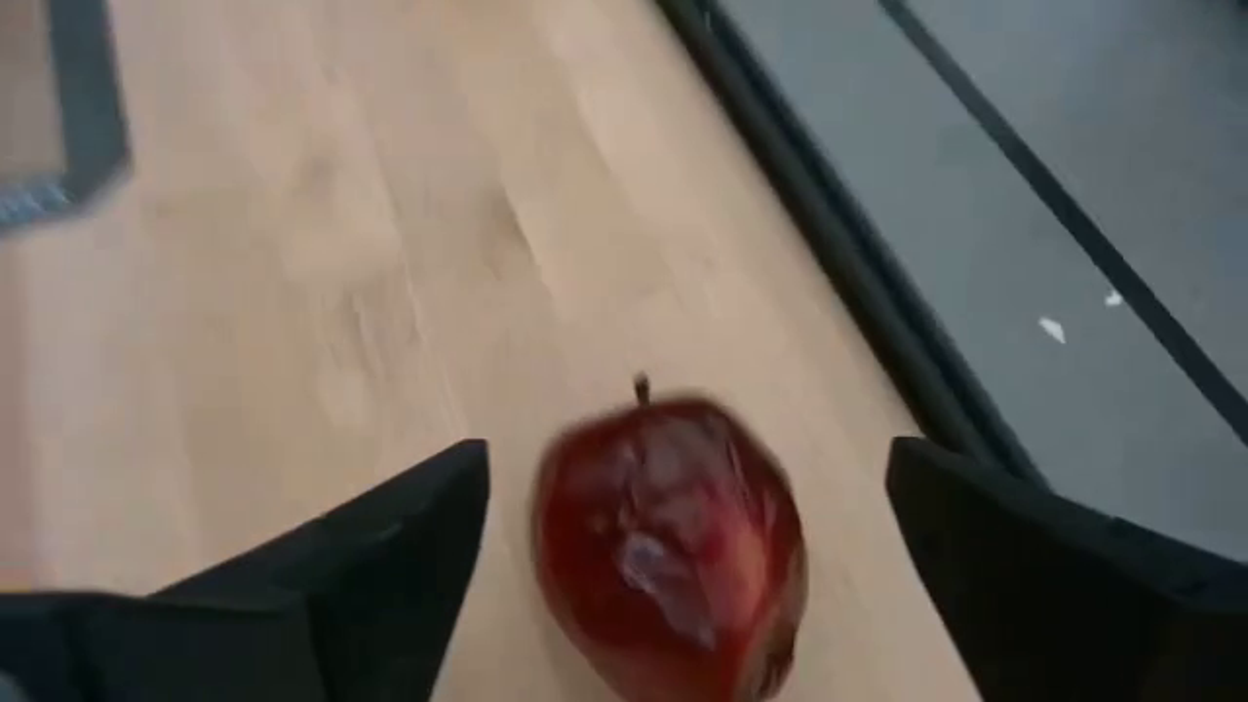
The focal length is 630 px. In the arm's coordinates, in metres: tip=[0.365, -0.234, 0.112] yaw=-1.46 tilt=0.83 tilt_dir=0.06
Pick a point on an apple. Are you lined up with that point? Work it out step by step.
Apple: at (671, 556)
Going straight down, the gripper lands at: (659, 516)
Gap right in the image ≈ 0.003 m
Gap up in the image ≈ -0.009 m
Image right, in the arm's axes = (cos(yaw), sin(yaw)) = (cos(-1.46), sin(-1.46)) = (0.111, -0.994)
Image up, in the arm's axes = (-sin(yaw), cos(yaw)) = (0.994, 0.111)
Move = gap right · image right + gap up · image up = 0.003 · (0.111, -0.994) + (-0.009) · (0.994, 0.111) = (-0.009, -0.004) m
Goal = tip + move = (0.365, -0.234) + (-0.009, -0.004) = (0.356, -0.238) m
Distance to move = √((-0.009)² + (-0.004)²) = 0.010 m
Lined up (within 0.02 m)? 0.010 < 0.02, so yes
